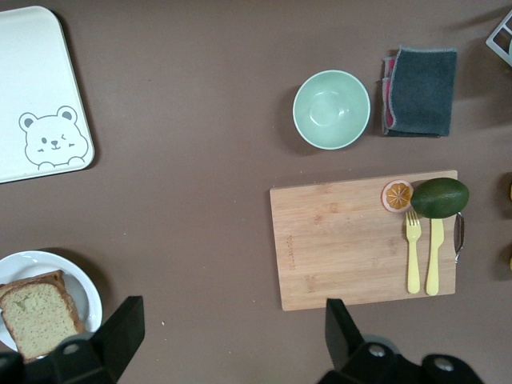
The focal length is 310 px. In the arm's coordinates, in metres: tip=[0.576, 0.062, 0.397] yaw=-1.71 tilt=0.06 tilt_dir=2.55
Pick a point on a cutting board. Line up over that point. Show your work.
Cutting board: pixel (342, 246)
Going straight down, the gripper lands at: (255, 188)
Gap right in the picture ≈ 0.156 m
Gap up in the picture ≈ -0.105 m
Picture right, in the arm's axes = (cos(yaw), sin(yaw)) = (cos(-1.71), sin(-1.71)) = (-0.139, -0.990)
Picture up, in the arm's axes = (-sin(yaw), cos(yaw)) = (0.990, -0.139)
Move = gap right * picture right + gap up * picture up = 0.156 * (-0.139, -0.990) + (-0.105) * (0.990, -0.139) = (-0.126, -0.140) m
Target = tip + move = (0.576, 0.062) + (-0.126, -0.140) = (0.450, -0.078) m
Length of the move = sqrt((-0.126)^2 + (-0.140)^2) = 0.188 m
Lined up already (within 0.02 m)? 0.188 >= 0.02, so no
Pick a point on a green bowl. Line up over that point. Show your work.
Green bowl: pixel (331, 104)
Going straight down, the gripper lands at: (255, 188)
Gap right in the picture ≈ 0.130 m
Gap up in the picture ≈ 0.143 m
Picture right, in the arm's axes = (cos(yaw), sin(yaw)) = (cos(-1.71), sin(-1.71)) = (-0.139, -0.990)
Picture up, in the arm's axes = (-sin(yaw), cos(yaw)) = (0.990, -0.139)
Move = gap right * picture right + gap up * picture up = 0.130 * (-0.139, -0.990) + 0.143 * (0.990, -0.139) = (0.123, -0.149) m
Target = tip + move = (0.576, 0.062) + (0.123, -0.149) = (0.699, -0.087) m
Length of the move = sqrt(0.123^2 + (-0.149)^2) = 0.193 m
Lined up already (within 0.02 m)? 0.193 >= 0.02, so no
